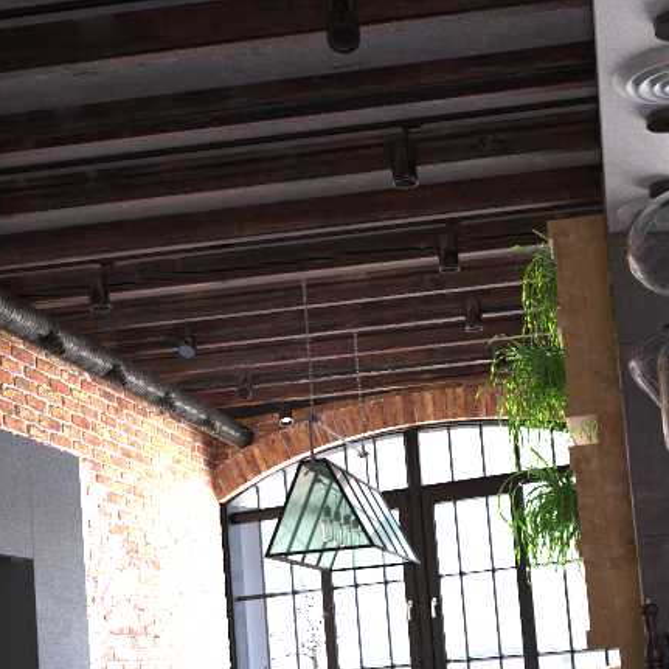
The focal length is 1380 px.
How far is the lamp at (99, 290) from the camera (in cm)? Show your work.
Opposite edges: (101, 262), (102, 312)
True size ≈ 20.4 cm
Apparent size = sqrt((102 - 101)^2 + (312 - 262)^2) = 50 px
Depth = focal length * true size / apparent size = 1380 * 20.4 / 50 = 563.0 cm
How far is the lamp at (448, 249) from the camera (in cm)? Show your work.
Opposite edges: (447, 225), (449, 273)
True size ≈ 19.3 cm
Apparent size = sqrt((449 - 447)^2 + (273 - 225)^2) = 48 px
Depth = focal length * true size / apparent size = 1380 * 19.3 / 48 = 554.9 cm
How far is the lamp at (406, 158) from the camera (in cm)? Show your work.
Opposite edges: (405, 127), (411, 188)
True size ≈ 19.9 cm
Apparent size = sqrt((411 - 405)^2 + (188 - 127)^2) = 61 px
Depth = focal length * true size / apparent size = 1380 * 19.9 / 61 = 450.2 cm
